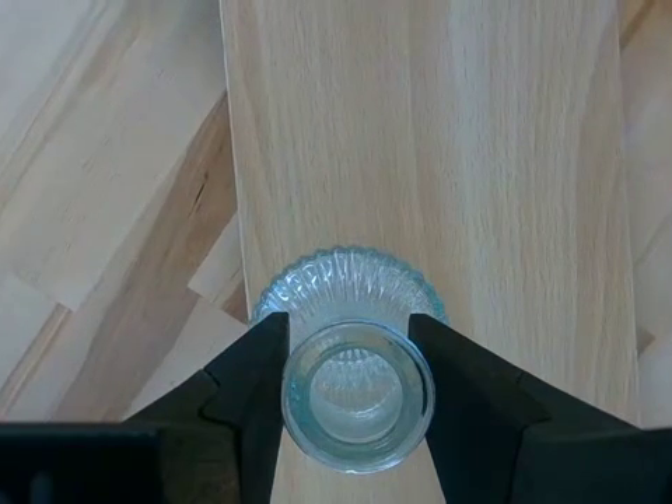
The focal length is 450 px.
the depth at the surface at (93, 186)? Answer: Approximately 0.25 m
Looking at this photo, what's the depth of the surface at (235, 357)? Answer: Approximately 0.08 m
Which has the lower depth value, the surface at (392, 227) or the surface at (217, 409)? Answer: The surface at (217, 409)
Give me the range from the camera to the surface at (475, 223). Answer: Approximately 0.23 m
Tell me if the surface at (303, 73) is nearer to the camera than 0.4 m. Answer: Yes
